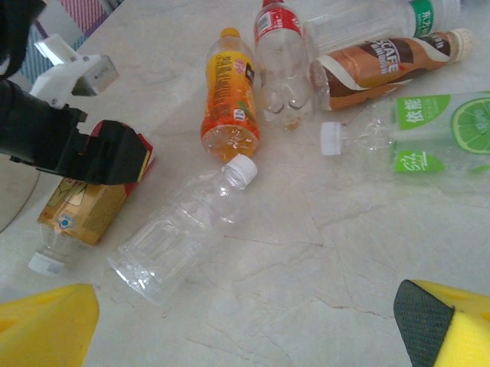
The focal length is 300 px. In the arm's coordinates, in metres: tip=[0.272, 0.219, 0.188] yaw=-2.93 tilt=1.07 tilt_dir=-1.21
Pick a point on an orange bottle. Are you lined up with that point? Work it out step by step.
Orange bottle: pixel (230, 133)
Spot straight below the gripper: (308, 349)
Gap right in the picture ≈ -0.048 m
Gap up in the picture ≈ 0.194 m
Picture right, in the arm's axes = (cos(yaw), sin(yaw)) = (cos(-2.93), sin(-2.93)) = (-0.978, -0.210)
Picture up, in the arm's axes = (-sin(yaw), cos(yaw)) = (0.210, -0.978)
Move = gap right × picture right + gap up × picture up = -0.048 × (-0.978, -0.210) + 0.194 × (0.210, -0.978) = (0.088, -0.180) m
New position = tip + move = (0.272, 0.219) + (0.088, -0.180) = (0.360, 0.039) m
Length of the move = √(0.088² + (-0.180)²) = 0.200 m
Lined up (within 0.02 m)? 0.200 ≥ 0.02, so no
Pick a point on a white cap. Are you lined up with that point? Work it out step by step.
White cap: pixel (331, 135)
Spot straight below the gripper: (308, 349)
Gap right in the picture ≈ 0.048 m
Gap up in the picture ≈ 0.172 m
Picture right, in the arm's axes = (cos(yaw), sin(yaw)) = (cos(-2.93), sin(-2.93)) = (-0.978, -0.210)
Picture up, in the arm's axes = (-sin(yaw), cos(yaw)) = (0.210, -0.978)
Move = gap right × picture right + gap up × picture up = 0.048 × (-0.978, -0.210) + 0.172 × (0.210, -0.978) = (-0.011, -0.178) m
New position = tip + move = (0.272, 0.219) + (-0.011, -0.178) = (0.261, 0.041) m
Length of the move = √((-0.011)² + (-0.178)²) = 0.178 m
Lined up (within 0.02 m)? 0.178 ≥ 0.02, so no
